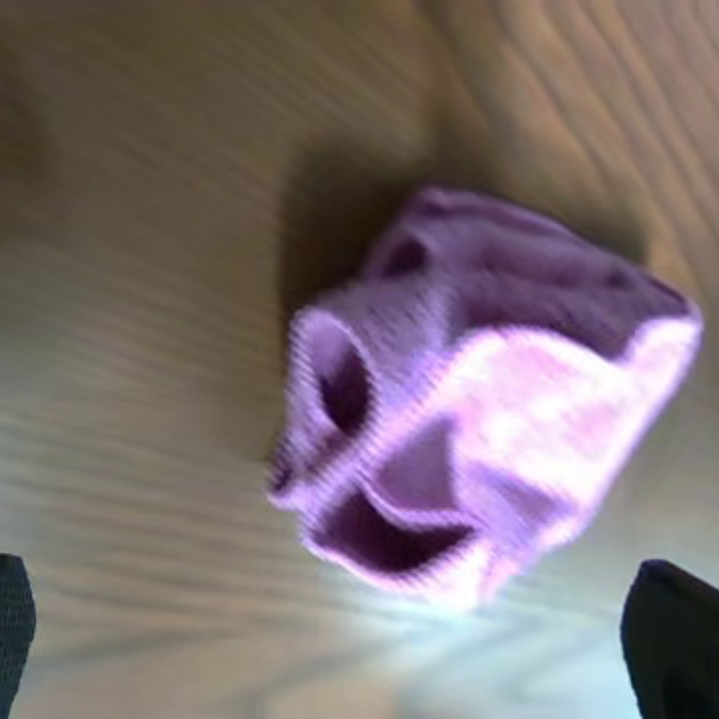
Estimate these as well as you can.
### Left or right: where is the cloth seen at <450, 498> relative to the jaws?
Options: left | right
right

### How much does the wrist need to advance for the fingertips to be even with the cloth seen at <450, 498>?
Options: 0.021 meters | 0.040 meters | 0.011 meters | 0.077 meters
0.077 meters

